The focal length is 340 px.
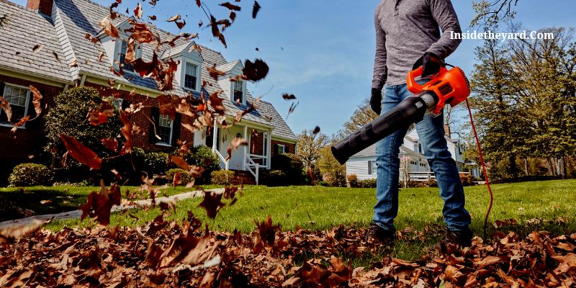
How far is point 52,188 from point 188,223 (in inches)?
318

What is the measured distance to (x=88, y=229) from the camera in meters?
3.67

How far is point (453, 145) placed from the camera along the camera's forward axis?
37.2 metres

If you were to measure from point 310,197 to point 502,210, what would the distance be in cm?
354

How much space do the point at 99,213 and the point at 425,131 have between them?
85.2 inches

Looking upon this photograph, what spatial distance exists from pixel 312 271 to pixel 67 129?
11136 mm

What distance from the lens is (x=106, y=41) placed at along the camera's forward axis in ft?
46.9

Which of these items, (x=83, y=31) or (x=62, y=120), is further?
(x=83, y=31)

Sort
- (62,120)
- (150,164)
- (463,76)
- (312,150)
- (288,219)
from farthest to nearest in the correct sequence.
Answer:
(312,150), (150,164), (62,120), (288,219), (463,76)

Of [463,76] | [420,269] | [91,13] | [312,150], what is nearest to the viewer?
[420,269]

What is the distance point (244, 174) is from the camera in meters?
16.2

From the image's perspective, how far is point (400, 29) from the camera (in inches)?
111

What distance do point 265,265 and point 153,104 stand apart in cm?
1356

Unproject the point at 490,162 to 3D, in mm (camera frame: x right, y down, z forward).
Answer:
(18215, 1650, 30203)

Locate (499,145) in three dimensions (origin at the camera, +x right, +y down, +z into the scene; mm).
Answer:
(14698, 75, 23375)

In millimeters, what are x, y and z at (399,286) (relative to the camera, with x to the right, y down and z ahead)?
(522, 667, 1568)

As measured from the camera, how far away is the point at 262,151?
1950 cm

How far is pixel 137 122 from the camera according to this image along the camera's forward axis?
42.8 feet

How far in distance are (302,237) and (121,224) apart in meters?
2.61

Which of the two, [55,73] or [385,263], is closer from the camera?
[385,263]

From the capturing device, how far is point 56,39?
13297 mm

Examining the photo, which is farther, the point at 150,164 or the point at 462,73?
the point at 150,164

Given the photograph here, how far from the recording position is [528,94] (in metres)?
25.3
